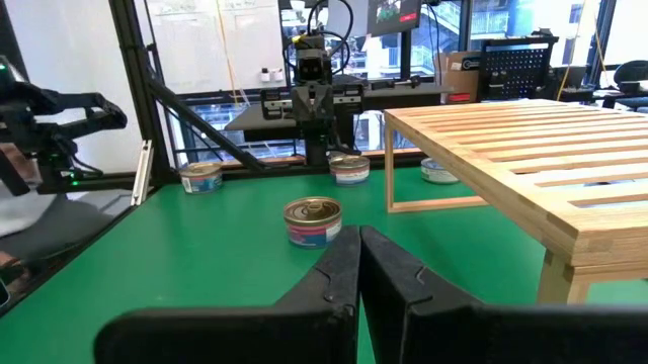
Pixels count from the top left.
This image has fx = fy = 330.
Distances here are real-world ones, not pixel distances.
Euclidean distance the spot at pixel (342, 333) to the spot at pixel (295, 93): 20.8 inches
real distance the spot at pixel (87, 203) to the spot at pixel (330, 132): 21.6 inches
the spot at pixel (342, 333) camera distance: 1.4 inches
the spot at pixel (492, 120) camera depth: 14.3 inches
